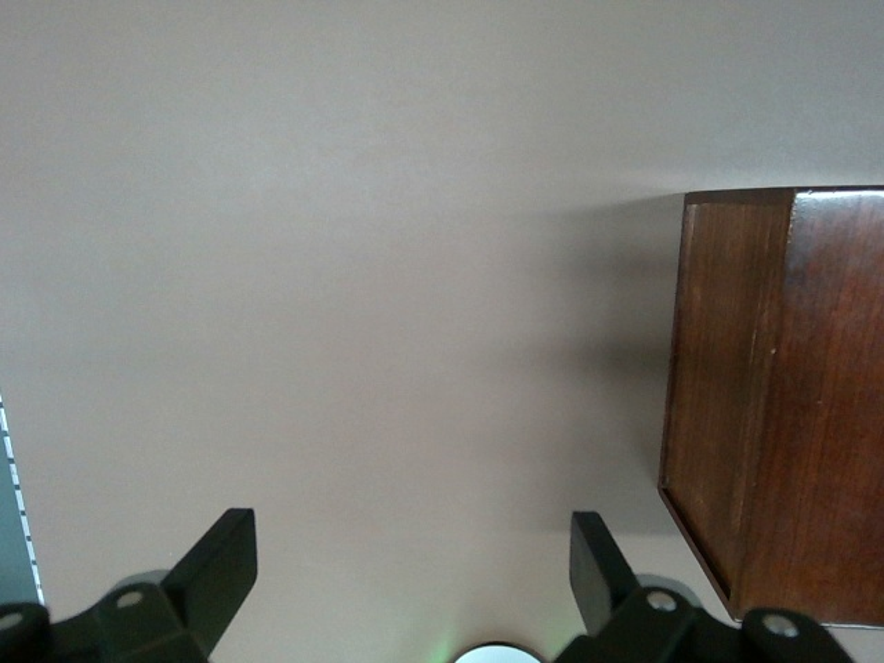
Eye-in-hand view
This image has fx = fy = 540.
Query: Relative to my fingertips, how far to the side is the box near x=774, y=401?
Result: 0.250 metres to the right
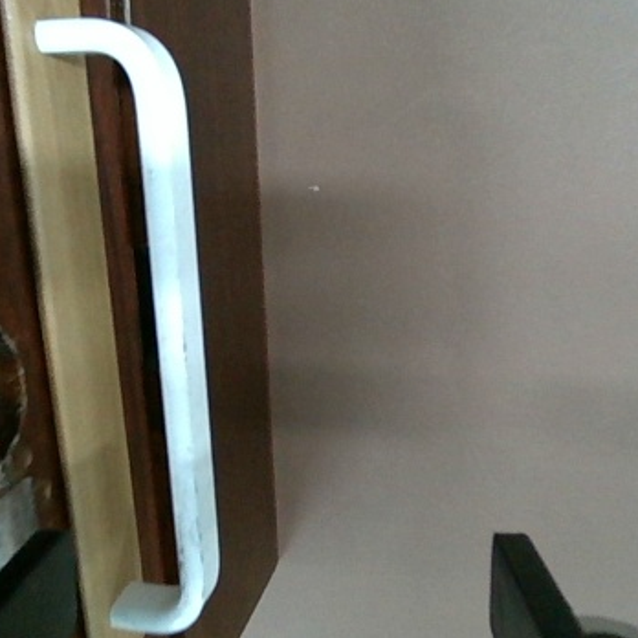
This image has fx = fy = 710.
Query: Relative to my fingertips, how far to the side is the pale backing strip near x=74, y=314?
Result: 0.055 metres to the left
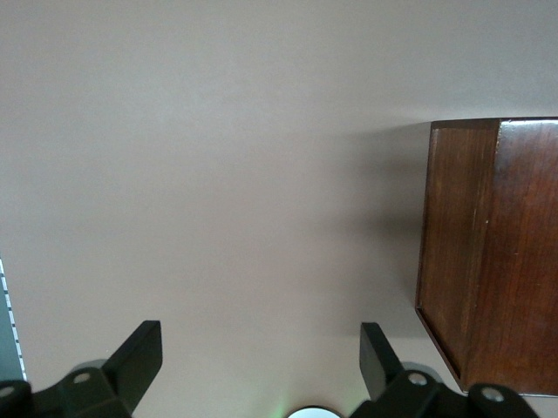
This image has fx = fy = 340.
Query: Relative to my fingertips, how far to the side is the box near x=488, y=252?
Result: 0.250 metres to the right
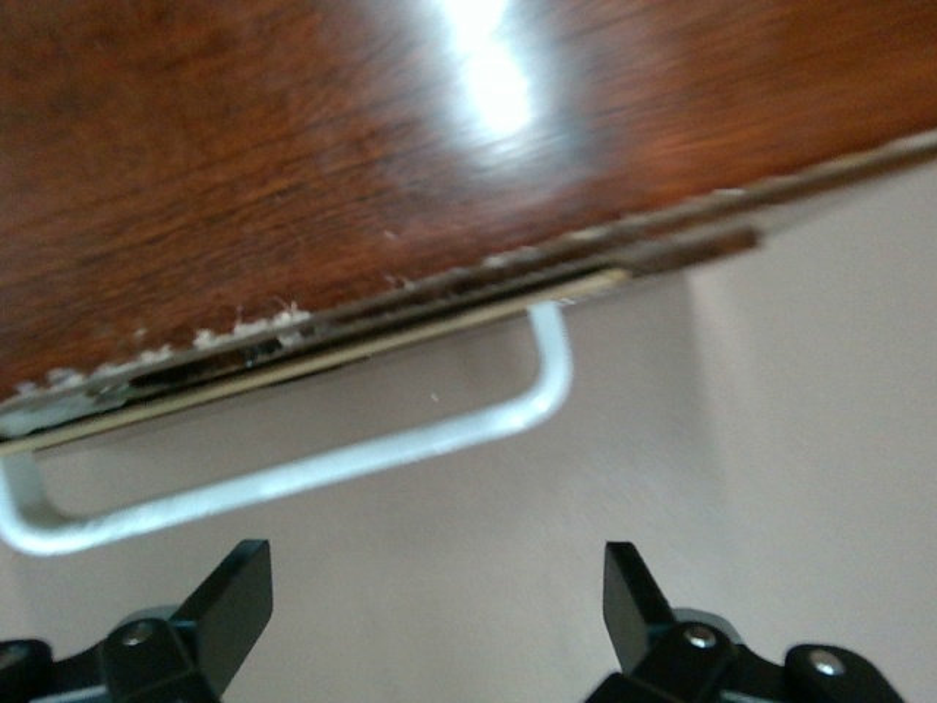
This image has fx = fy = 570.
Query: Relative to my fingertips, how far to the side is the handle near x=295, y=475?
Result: 0.039 metres to the left
